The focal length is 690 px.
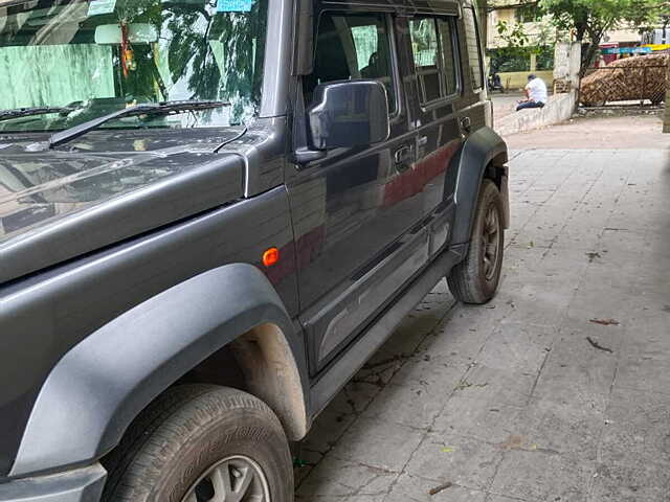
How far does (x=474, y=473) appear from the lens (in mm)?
2922

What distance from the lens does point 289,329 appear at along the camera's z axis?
2143 millimetres

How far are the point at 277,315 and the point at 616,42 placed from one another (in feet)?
163

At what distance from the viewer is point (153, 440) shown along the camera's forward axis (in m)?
1.68

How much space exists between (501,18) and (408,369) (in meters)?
44.9

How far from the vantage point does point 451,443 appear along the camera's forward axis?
3158mm

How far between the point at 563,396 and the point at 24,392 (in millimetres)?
2821

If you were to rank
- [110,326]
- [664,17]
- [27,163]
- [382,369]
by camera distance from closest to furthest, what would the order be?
[110,326] → [27,163] → [382,369] → [664,17]

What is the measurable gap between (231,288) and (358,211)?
0.98 metres

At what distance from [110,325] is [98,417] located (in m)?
0.21

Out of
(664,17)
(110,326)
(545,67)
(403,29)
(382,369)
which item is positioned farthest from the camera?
(545,67)

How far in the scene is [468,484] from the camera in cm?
285

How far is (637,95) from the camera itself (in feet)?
66.5

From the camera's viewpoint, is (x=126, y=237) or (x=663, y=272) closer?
(x=126, y=237)

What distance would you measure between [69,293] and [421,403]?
2.41 metres

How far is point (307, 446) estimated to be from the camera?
323cm

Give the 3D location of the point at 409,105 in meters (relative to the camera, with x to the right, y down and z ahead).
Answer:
(0.36, -0.69, 3.29)

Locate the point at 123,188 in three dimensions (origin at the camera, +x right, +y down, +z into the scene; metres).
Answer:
(-0.54, -0.16, 1.75)

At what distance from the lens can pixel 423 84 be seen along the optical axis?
353 centimetres

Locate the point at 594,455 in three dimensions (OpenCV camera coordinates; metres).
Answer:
(1.13, 0.89, 3.01)

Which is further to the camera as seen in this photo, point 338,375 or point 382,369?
point 382,369

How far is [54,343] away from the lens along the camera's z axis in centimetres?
147

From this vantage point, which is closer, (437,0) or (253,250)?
(253,250)
